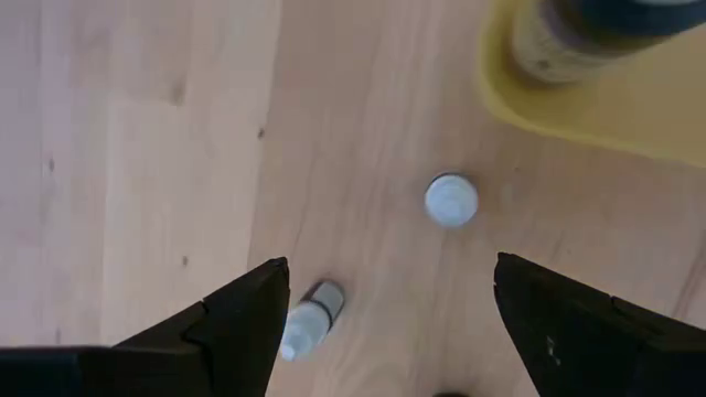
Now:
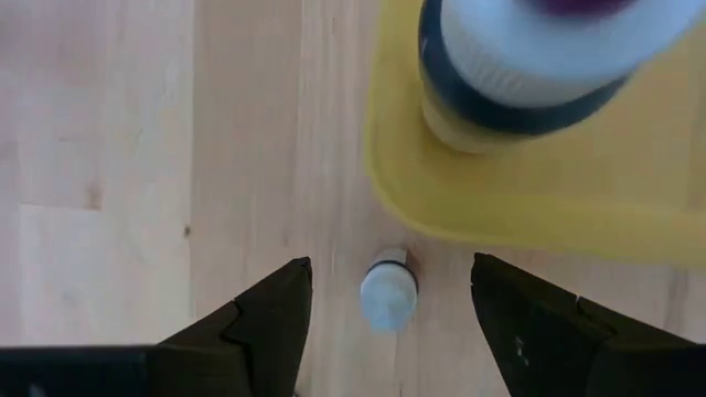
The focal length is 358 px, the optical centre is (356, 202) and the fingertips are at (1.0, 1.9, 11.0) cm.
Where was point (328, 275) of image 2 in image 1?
[390, 184]
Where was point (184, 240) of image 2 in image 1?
[258, 141]
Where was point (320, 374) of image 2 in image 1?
[365, 276]
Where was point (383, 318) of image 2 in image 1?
[441, 221]
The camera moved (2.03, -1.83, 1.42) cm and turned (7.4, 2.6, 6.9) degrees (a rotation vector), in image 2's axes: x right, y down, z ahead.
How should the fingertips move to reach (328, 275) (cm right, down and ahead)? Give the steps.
Same point in image 1: (390, 184)
Lens distortion: small
Corrected for the turn = (390, 184) rotated by (-7.4, -2.6, -6.9) degrees = (374, 227)
Parallax in y = 227 - 275 = -48 px
Pixels from centre = 227 - 202 = 25 px
Depth = (focal length * move down - pixels from centre * move ahead) / parallax = (358 * (-1.83) - 25 * 1.42) / (-48) = (-655.14 - 35.5) / (-48) = -690.64 / (-48) = 14.4 cm
Right of the camera = (x - centre x) * depth / focal length = (328 - 356) * 14.4 / 358 = -1.1 cm
Down from the camera = (y - centre y) * depth / focal length = (275 - 202) * 14.4 / 358 = 2.9 cm
Offset = (right, down, depth) - fingertips = (-1.1, 2.9, 14.4) - (1.0, 1.9, 11.0) = (-2.1, 1.0, 3.4) cm
Is that point where the fingertips would close? no
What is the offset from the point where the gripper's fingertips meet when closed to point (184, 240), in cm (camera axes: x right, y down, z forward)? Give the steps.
Same point in image 1: (258, 141)
Lens distortion: small
Corrected for the turn = (258, 141) rotated by (-7.4, -2.6, -6.9) degrees = (238, 200)
Parallax in x = 238 - 184 = 54 px
Pixels from centre = 238 - 356 = -118 px
Depth = (focal length * move right - pixels from centre * move ahead) / parallax = (358 * 2.03 - (-118) * 1.42) / 54 = (726.74 - (-167.56)) / 54 = 894.3 / 54 = 16.6 cm
Right of the camera = (x - centre x) * depth / focal length = (184 - 356) * 16.6 / 358 = -8.0 cm
Down from the camera = (y - centre y) * depth / focal length = (240 - 202) * 16.6 / 358 = 1.8 cm
Offset = (right, down, depth) - fingertips = (-8.0, 1.8, 16.6) - (1.0, 1.9, 11.0) = (-9.0, -0.1, 5.6) cm
Is that point where the fingertips would close? no
